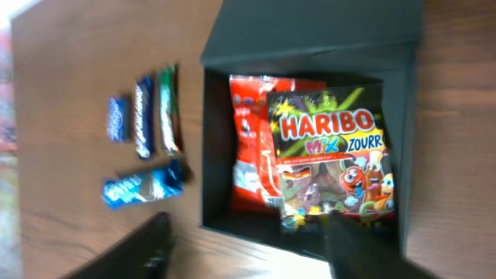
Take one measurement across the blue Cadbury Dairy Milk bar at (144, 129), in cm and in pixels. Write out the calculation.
Physical size ≈ 13.4 cm
Edges: (143, 77), (145, 159)
Size in pixels = √((145 - 143)² + (159 - 77)²) = 82 px
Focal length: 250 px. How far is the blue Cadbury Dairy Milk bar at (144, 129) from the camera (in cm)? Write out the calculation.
Distance = focal length · physical size / size in pixels = 250 · 13.4 / 82 = 40.9 cm
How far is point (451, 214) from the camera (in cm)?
23.6
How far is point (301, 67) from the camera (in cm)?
24.9
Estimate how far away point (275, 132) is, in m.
0.25
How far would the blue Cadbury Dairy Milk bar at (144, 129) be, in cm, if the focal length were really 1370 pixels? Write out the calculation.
Distance = focal length · physical size / size in pixels = 1370 · 13.4 / 82 = 223.9 cm
